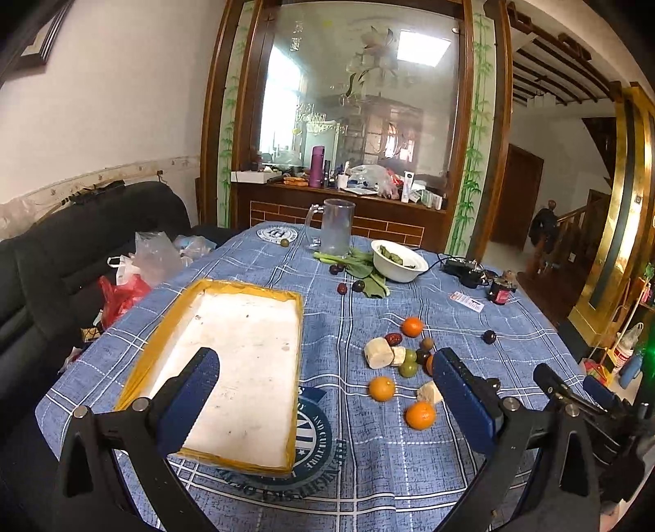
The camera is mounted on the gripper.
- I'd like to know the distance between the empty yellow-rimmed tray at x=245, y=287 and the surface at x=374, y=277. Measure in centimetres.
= 29.7
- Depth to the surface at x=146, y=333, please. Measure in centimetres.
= 31.1
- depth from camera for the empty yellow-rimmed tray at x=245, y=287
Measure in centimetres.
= 41.4
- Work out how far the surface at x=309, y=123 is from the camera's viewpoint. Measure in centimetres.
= 129.1
